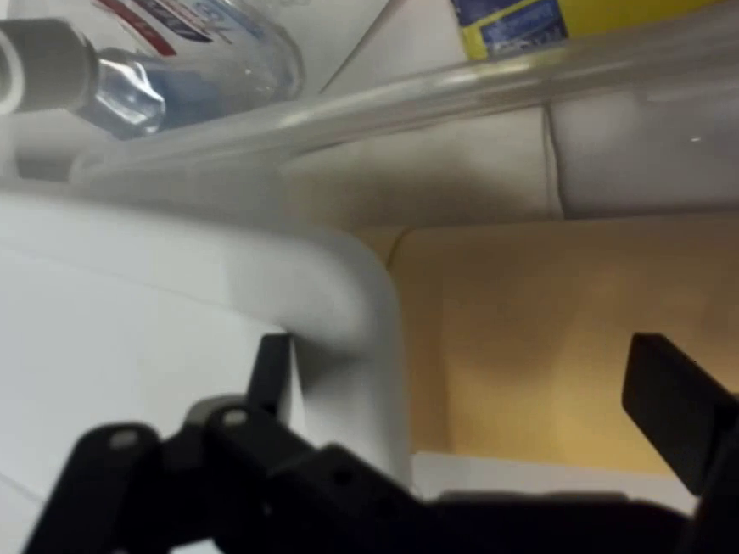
Q1. Are the camera and the point at 370,470 separated by more than 4 centimetres? (yes/no)
A1. yes

Q2. How much larger is the depth of the point at 660,197 than that of the point at 275,284?
A2. 8.9 centimetres

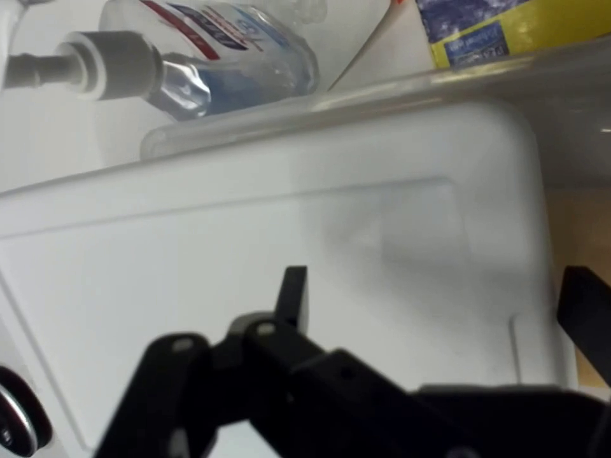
Q3. Are the camera and the point at 317,372 separated by more than 20 centimetres? (yes/no)
A3. no

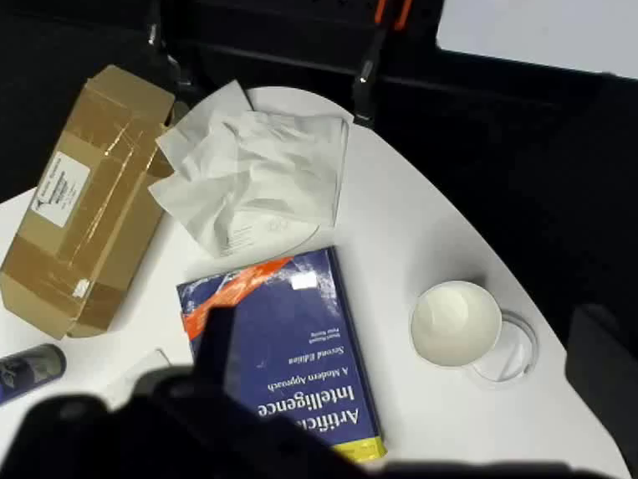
Q4. Are the camera and the point at 33,159 separated by more than 70 centimetres? (yes/no)
A4. yes

